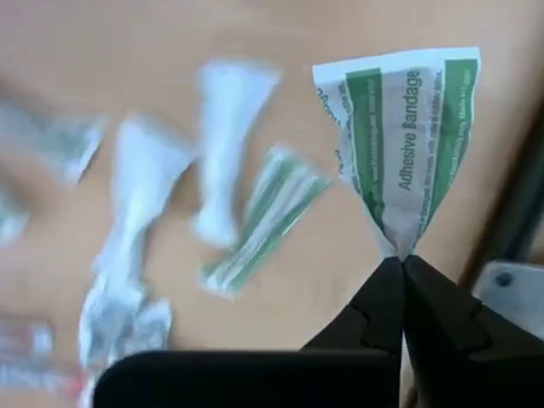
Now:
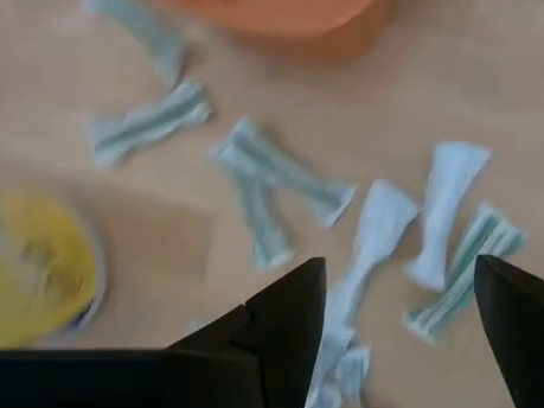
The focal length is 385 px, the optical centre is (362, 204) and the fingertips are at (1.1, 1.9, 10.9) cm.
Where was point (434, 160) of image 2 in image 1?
[203, 87]
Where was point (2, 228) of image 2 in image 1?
out of view
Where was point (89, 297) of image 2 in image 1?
out of view
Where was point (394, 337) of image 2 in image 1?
[190, 294]
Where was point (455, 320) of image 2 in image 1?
[258, 271]
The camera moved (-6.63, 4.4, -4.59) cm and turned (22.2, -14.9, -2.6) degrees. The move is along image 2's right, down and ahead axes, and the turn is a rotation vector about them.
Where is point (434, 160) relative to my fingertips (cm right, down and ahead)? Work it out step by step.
Match in image 1: (203, 87)
Lens distortion: small
With the camera's turn undone = (203, 87) rotated by (-22.2, 14.9, 2.6) degrees = (317, 239)
Shift in x = 317 - 434 = -117 px
Pixels from centre = 317 - 362 = -45 px
Depth = (focal length * move right - pixels from centre * move ahead) / shift = (385 * (-6.63) - (-45) * (-4.59)) / (-117) = (-2552.55 - 206.55) / (-117) = -2759.1 / (-117) = 23.6 cm
Right of the camera = (x - centre x) * depth / focal length = (434 - 362) * 23.6 / 385 = 4.4 cm
Down from the camera = (y - centre y) * depth / focal length = (160 - 204) * 23.6 / 385 = -2.7 cm
Offset = (right, down, depth) - fingertips = (4.4, -2.7, 23.6) - (1.1, 1.9, 10.9) = (3.3, -4.6, 12.7) cm
Would the fingertips close on that exact spot? no
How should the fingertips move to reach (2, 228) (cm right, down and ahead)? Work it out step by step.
Match in image 1: out of view, so can't triangulate
Depth by eye ~ 21.4 cm
Right of the camera ~ -20.2 cm
Down from the camera ~ 1.3 cm
Offset = (right, down, depth) - fingertips = (-20.2, 1.3, 21.4) - (1.1, 1.9, 10.9) = (-21.3, -0.6, 10.5) cm
Would the fingertips close on that exact spot? no
